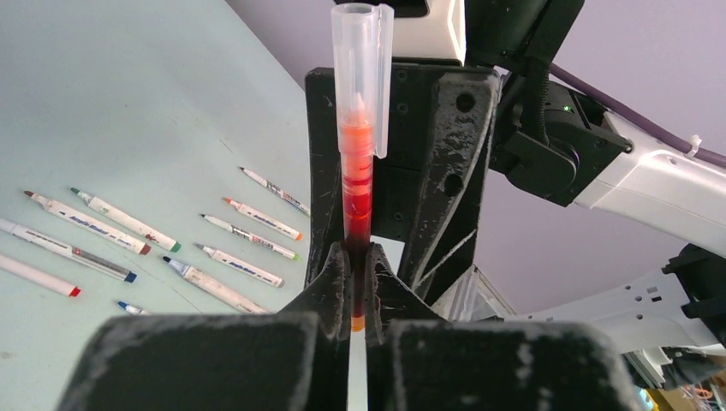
Prompt: how far apart the surface at (191, 203) and the surface at (175, 157)
Give it in mm. Leave out the unit.
Response: 64

Prompt: how far apart the surface at (91, 214) and the surface at (382, 303)
Give it in mm. Leave out the unit.
Response: 385

Prompt: how far apart the surface at (27, 121) and the surface at (107, 254)
Give it in mm. Leave out the unit.
Response: 157

Prompt: Can you tell me which is farther away, the surface at (615, 51) or the surface at (27, 121)?
Response: surface at (615, 51)

